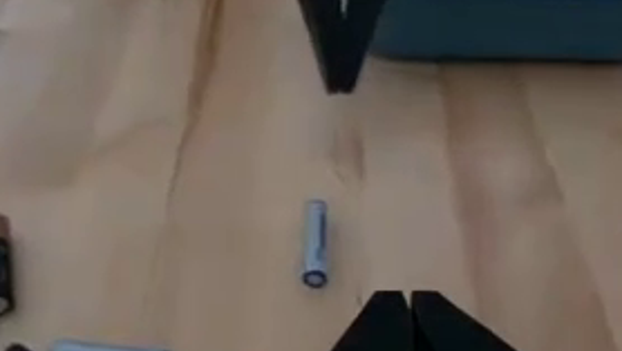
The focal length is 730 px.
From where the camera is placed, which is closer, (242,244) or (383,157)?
(242,244)

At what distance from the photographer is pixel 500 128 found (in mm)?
378

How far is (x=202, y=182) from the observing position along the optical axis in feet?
1.141

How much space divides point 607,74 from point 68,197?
302 millimetres

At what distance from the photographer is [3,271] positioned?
29.0cm

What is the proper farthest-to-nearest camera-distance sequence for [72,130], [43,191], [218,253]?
1. [72,130]
2. [43,191]
3. [218,253]

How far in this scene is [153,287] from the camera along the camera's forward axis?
29.8cm

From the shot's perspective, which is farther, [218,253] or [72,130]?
[72,130]

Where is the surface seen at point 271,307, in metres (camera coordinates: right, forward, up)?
(-0.015, 0.288, -0.053)

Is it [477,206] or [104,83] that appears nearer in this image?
[477,206]

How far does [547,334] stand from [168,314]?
0.148m

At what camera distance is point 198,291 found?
0.295 m

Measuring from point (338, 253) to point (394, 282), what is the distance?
0.029m

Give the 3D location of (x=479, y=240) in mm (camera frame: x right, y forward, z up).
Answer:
(74, 315, -29)

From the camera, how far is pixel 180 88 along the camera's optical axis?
410 mm

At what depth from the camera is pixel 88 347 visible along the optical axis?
263 millimetres

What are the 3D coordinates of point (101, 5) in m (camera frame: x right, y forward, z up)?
(-0.138, 0.487, 0.112)

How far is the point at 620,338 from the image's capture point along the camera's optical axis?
273 mm

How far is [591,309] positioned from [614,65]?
195 millimetres

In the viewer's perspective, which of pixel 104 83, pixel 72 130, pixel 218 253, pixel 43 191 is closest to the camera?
pixel 218 253

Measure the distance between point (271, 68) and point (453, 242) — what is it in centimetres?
16.7

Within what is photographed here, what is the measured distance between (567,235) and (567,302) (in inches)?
1.56

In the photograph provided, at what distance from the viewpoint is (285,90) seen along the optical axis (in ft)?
1.335
